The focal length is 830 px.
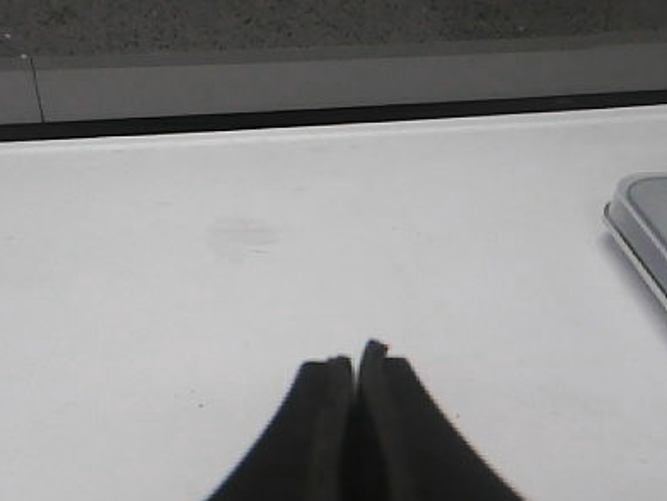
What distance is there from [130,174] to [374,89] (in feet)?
0.578

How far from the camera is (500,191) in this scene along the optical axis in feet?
1.642

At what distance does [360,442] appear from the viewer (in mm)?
111

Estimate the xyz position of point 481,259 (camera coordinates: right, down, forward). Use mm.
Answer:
(79, 5, 442)

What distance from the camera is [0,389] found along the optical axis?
36.3 cm

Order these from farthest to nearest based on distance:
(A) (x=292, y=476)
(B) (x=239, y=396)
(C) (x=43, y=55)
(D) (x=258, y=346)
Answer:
(C) (x=43, y=55)
(D) (x=258, y=346)
(B) (x=239, y=396)
(A) (x=292, y=476)

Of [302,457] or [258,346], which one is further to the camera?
[258,346]

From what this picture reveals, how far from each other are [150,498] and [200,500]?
0.73 inches

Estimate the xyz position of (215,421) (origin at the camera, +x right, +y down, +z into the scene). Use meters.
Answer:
(-0.048, 0.070, 0.348)

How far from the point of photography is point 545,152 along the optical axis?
54.0cm

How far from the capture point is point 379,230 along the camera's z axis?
465mm

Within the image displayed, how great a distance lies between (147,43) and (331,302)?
218mm

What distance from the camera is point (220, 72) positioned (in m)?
0.551

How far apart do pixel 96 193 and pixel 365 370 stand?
1.343 feet

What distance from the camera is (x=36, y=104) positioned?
54.7cm

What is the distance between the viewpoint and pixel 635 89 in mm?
600

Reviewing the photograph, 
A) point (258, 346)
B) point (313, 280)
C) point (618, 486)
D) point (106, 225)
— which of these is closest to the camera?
point (618, 486)

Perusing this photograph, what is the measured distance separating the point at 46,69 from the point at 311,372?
46.9 centimetres

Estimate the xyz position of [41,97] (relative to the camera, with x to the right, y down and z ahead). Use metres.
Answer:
(-0.188, -0.099, 0.544)

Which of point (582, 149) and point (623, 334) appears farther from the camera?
point (582, 149)

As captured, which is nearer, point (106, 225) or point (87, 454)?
point (87, 454)

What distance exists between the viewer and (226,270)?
0.434 m

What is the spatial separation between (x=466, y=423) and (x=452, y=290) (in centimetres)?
9.0
